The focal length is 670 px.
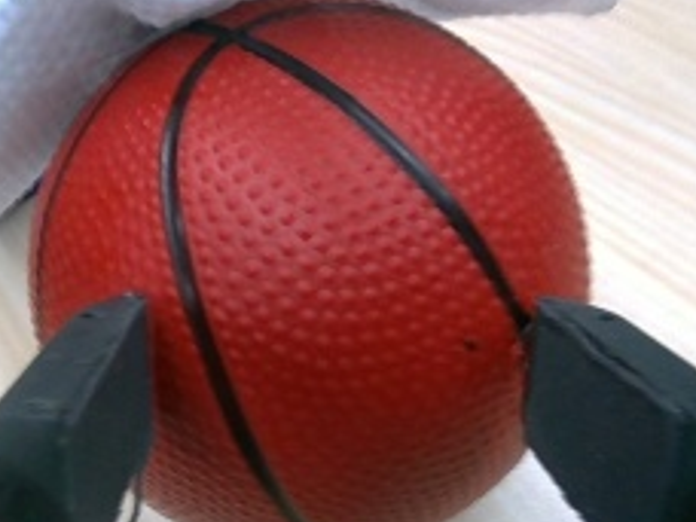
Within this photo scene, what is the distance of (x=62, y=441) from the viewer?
60 mm

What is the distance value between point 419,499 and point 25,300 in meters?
0.18

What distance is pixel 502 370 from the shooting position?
0.328 feet

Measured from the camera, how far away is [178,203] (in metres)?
0.09

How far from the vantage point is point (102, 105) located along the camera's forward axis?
10.9cm

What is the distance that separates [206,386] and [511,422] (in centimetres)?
4.8

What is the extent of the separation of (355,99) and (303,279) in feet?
0.09

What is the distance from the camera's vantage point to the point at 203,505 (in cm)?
10.5

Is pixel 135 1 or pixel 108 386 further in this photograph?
pixel 135 1

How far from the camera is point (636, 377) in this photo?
76 millimetres

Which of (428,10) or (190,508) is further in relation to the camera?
(428,10)

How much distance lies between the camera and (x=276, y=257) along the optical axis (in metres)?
0.09

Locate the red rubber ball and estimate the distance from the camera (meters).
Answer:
(306, 270), 0.090 meters

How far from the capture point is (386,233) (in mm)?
92

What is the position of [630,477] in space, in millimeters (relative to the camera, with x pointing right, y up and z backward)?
(31, -24, -75)

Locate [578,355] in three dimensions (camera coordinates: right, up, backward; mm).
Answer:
(28, -12, -85)

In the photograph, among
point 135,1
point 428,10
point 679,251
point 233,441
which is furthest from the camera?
point 679,251

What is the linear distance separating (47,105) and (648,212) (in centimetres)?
21.9
